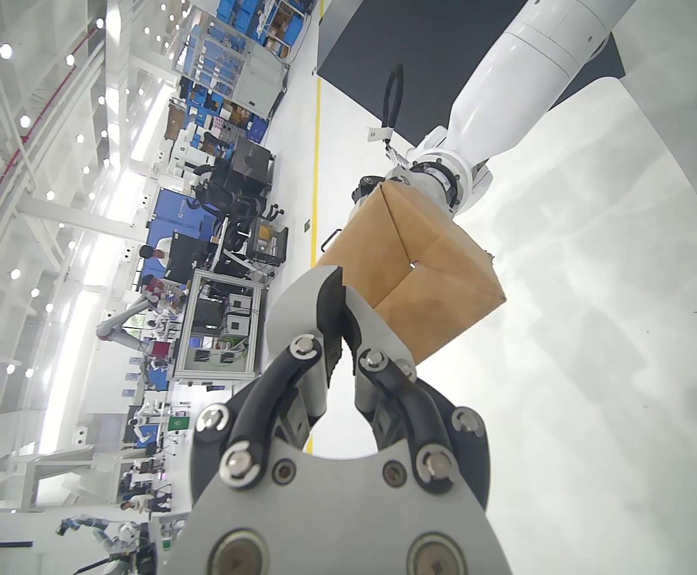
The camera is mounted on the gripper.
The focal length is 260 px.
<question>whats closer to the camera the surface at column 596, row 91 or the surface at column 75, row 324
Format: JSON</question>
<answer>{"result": "surface at column 596, row 91"}</answer>
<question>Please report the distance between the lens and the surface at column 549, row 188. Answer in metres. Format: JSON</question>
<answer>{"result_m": 0.43}</answer>
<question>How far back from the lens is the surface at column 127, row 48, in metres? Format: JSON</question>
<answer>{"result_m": 5.74}</answer>
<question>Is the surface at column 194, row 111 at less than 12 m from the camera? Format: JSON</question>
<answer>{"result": true}</answer>
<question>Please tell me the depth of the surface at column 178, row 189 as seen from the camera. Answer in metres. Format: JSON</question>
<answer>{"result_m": 7.15}</answer>
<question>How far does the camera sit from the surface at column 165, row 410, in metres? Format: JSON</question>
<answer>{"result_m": 6.45}</answer>
